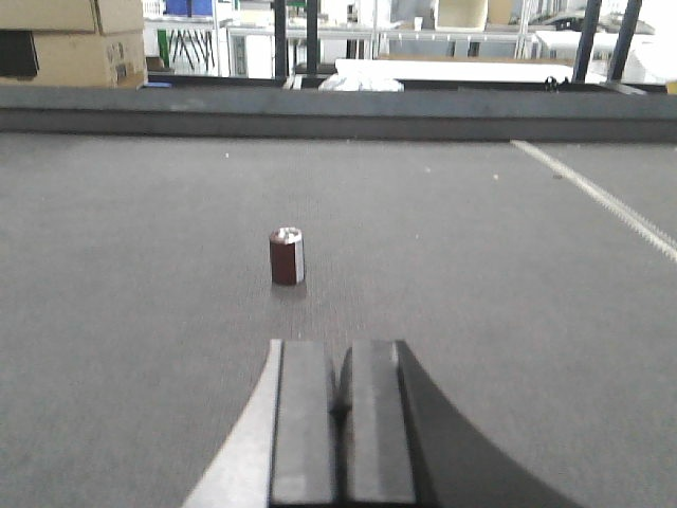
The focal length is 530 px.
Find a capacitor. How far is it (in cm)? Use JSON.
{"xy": [287, 257], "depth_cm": 45.8}
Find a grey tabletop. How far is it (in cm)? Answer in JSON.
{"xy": [128, 319], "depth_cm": 43.4}
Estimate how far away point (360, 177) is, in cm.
77.4
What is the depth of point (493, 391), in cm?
34.8
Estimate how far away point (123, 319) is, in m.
0.434
